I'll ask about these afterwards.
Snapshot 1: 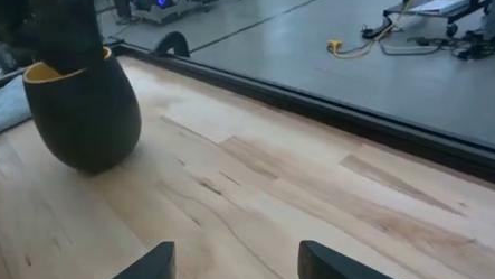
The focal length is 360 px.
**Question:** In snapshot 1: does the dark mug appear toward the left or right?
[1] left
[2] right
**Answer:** [1]

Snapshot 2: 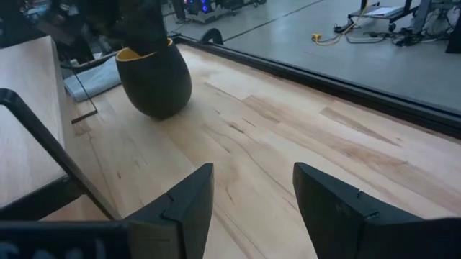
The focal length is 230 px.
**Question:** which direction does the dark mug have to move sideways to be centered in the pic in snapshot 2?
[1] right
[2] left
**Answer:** [1]

